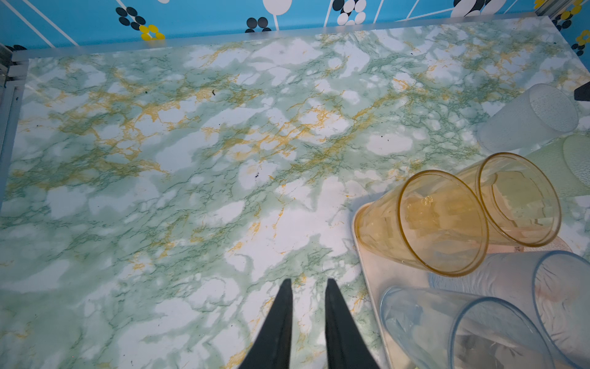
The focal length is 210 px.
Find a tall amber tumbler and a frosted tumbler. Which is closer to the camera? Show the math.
Tall amber tumbler: at (525, 209), depth: about 21.6 cm
Frosted tumbler: at (539, 116), depth: about 28.8 cm
Comparison: 21.6 < 28.8
Answer: tall amber tumbler
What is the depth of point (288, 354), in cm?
8.4
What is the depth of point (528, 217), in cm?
21.0
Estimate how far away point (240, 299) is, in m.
0.264
